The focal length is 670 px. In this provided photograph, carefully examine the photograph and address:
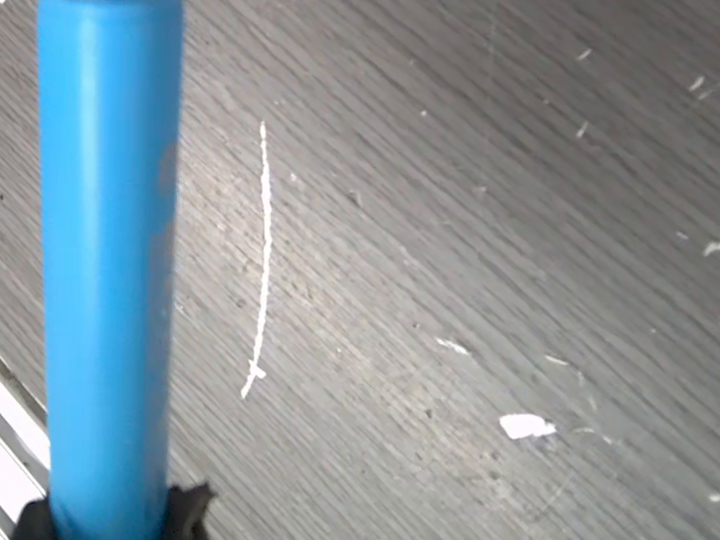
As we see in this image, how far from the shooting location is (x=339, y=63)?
0.180 metres

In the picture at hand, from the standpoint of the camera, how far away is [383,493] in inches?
8.54

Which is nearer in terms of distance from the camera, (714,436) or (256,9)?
(256,9)

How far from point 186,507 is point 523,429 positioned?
0.427ft

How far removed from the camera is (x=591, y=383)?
19.9 centimetres

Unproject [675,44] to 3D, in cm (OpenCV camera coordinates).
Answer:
(6.4, -4.7, 17.3)

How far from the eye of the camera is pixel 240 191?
19.4 cm

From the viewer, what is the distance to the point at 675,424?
0.656 feet

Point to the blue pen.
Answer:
(110, 220)

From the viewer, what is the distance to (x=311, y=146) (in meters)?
0.188

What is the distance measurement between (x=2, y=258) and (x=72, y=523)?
0.161 m

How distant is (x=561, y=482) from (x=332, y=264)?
7.4cm

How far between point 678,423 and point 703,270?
0.035 metres

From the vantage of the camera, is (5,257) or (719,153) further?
(5,257)

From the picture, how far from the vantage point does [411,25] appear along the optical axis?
17.5 centimetres

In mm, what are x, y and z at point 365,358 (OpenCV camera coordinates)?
(-1, 22, 204)

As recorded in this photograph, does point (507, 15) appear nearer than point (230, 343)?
Yes

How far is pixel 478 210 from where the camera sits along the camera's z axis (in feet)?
0.618
